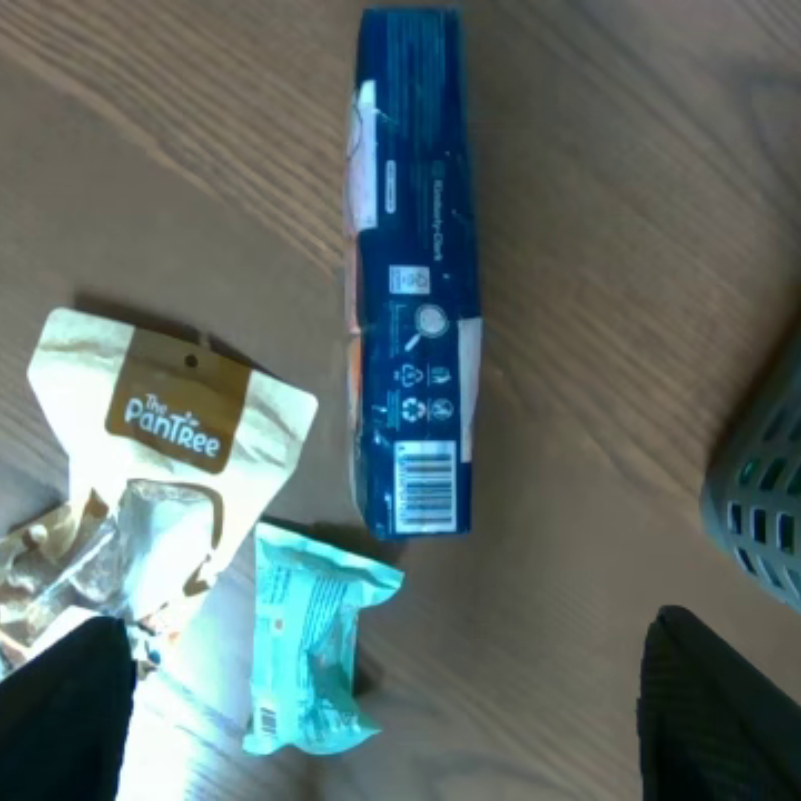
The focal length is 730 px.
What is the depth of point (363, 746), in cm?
43.4
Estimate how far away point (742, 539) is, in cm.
40.1
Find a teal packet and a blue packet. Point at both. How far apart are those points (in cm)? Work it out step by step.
Teal packet: pixel (317, 581), depth: about 39.3 cm
Blue packet: pixel (417, 319), depth: about 36.5 cm
Difference across the image: about 14.8 cm
Depth difference = 39.3 - 36.5 = 2.8 cm
Total distance = sqrt(difference across the image^2 + depth difference^2) = sqrt(14.8^2 + 2.8^2) = 15.1 cm
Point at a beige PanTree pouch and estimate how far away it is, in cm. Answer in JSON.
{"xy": [179, 426], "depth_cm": 38.1}
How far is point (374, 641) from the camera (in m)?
0.436
